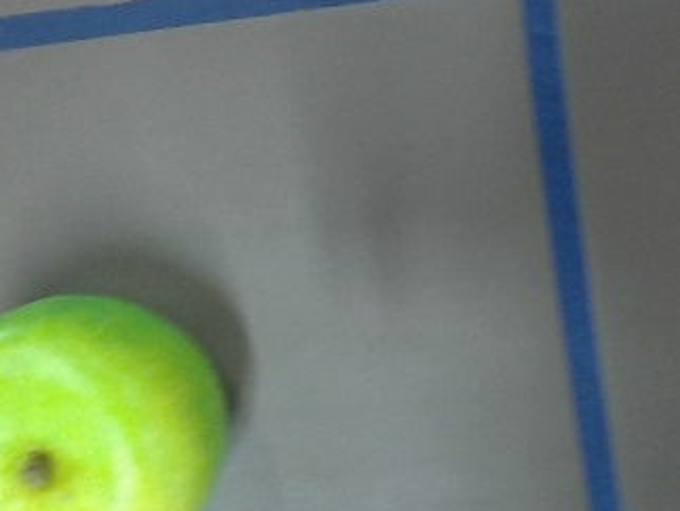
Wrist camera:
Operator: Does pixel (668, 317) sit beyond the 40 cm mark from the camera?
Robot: nope
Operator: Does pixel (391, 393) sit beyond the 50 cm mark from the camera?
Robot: nope
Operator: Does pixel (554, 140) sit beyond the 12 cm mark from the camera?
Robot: yep
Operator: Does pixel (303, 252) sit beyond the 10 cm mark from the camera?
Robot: yep
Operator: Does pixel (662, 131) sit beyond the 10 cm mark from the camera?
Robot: yep
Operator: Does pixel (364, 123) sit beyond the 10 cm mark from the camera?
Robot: yep
